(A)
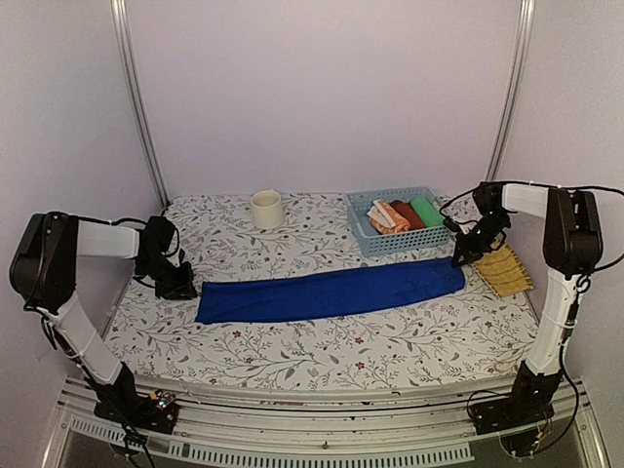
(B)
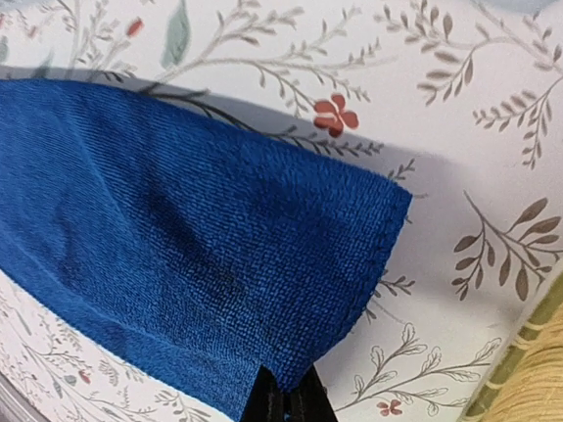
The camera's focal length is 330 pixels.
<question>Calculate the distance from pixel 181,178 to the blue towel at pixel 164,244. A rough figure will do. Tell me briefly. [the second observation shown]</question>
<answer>Roughly 25 mm.</answer>
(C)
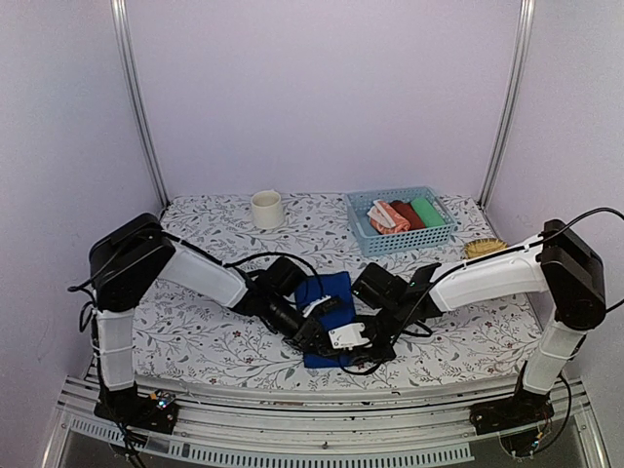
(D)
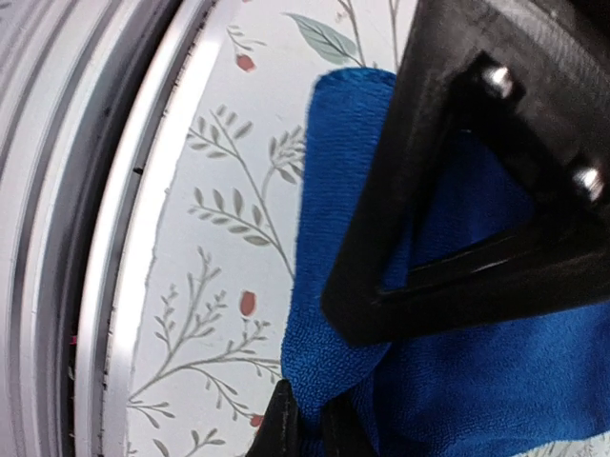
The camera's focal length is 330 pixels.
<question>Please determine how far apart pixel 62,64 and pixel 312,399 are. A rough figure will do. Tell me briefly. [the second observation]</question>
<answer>That's roughly 178 mm.</answer>
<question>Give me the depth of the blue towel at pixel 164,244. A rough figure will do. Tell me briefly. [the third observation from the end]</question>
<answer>Close to 116 mm.</answer>
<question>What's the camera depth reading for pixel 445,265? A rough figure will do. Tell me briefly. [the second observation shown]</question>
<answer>Looks like 107 mm.</answer>
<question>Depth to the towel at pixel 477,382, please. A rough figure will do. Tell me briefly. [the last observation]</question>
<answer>104 mm.</answer>
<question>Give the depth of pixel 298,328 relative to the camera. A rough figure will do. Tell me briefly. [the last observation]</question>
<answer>87 mm or so.</answer>
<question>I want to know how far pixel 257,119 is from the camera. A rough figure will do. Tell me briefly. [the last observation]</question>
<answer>The depth is 110 mm.</answer>
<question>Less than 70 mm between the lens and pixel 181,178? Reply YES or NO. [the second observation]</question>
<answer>NO.</answer>
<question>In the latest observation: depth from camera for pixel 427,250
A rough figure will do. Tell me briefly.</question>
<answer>Close to 98 mm.</answer>
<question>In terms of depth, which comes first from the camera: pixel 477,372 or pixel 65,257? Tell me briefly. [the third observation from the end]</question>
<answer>That's pixel 477,372.</answer>
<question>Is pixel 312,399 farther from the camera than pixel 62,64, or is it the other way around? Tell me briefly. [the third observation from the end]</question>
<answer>Pixel 62,64 is the farther one.</answer>
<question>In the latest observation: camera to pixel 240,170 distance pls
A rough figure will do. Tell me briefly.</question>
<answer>108 mm, roughly.</answer>
